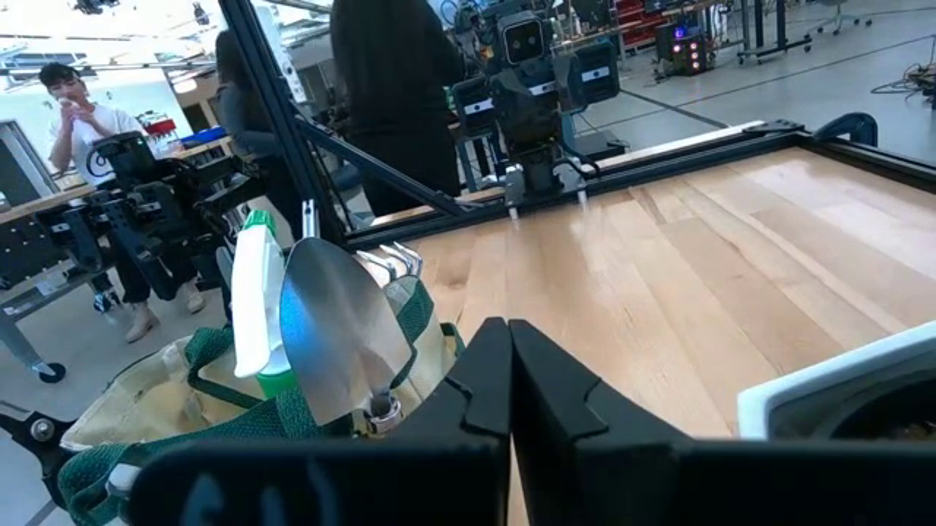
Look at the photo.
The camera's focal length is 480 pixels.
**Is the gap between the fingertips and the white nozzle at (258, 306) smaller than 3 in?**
no

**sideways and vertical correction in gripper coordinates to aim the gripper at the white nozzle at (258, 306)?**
left by 3.8 in, then down by 1.2 in

